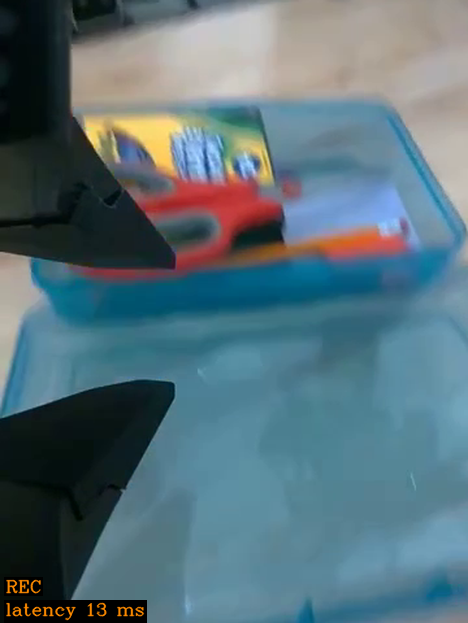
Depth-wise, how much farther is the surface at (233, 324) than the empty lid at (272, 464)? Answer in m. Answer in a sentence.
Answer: Relative to the camera, the surface at (233, 324) is deeper than the empty lid at (272, 464) by 0.031 metres.
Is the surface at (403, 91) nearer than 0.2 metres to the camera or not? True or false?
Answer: false
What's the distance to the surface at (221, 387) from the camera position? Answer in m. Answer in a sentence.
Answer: Along the camera's viewing axis, the surface at (221, 387) is 0.202 metres out.
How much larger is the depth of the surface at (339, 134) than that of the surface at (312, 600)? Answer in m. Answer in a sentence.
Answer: The depth of the surface at (339, 134) exceeds that of the surface at (312, 600) by 0.139 metres.
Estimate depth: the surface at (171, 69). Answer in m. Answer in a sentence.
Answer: As far as I can tell, the surface at (171, 69) is 0.330 metres from the camera.
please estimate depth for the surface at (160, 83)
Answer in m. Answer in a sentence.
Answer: The distance between the lens and the surface at (160, 83) is 0.320 metres.
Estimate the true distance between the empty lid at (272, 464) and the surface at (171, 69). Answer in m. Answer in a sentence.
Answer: The vector from the empty lid at (272, 464) to the surface at (171, 69) has a length of 0.305 metres.
